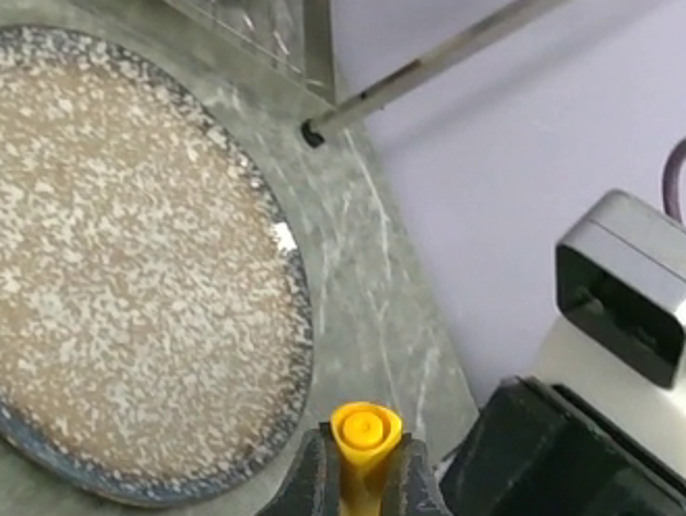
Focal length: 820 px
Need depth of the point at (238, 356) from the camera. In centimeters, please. 51.4
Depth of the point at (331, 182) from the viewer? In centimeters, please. 69.7
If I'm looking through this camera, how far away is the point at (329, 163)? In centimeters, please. 70.5
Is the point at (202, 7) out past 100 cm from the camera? no
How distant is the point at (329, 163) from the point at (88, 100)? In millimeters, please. 250
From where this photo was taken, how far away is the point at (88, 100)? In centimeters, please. 49.4
